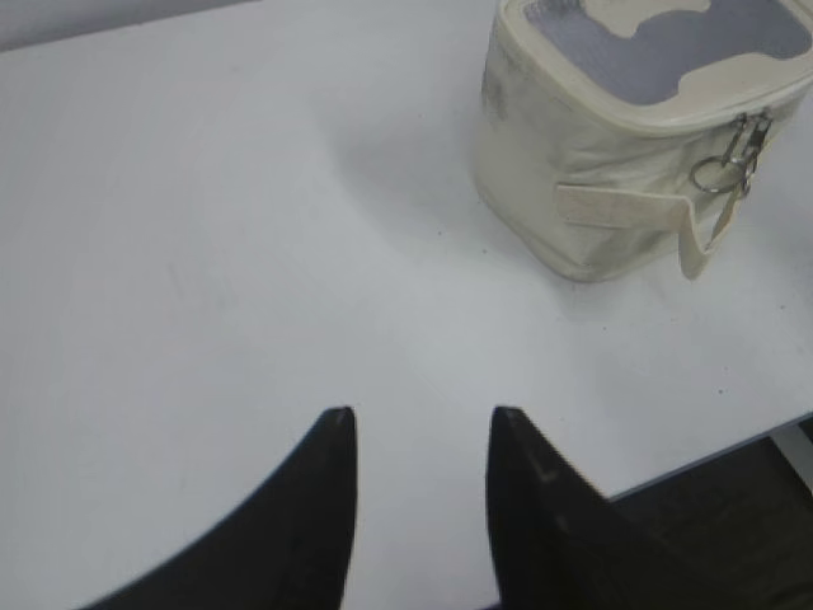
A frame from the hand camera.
What does the arm have to do, in the gripper's frame, to bring its fingertips to the bag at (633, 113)? No need to be exact. Reply in plain English.
About 0.11 m to the right, 0.04 m up and 0.23 m forward.
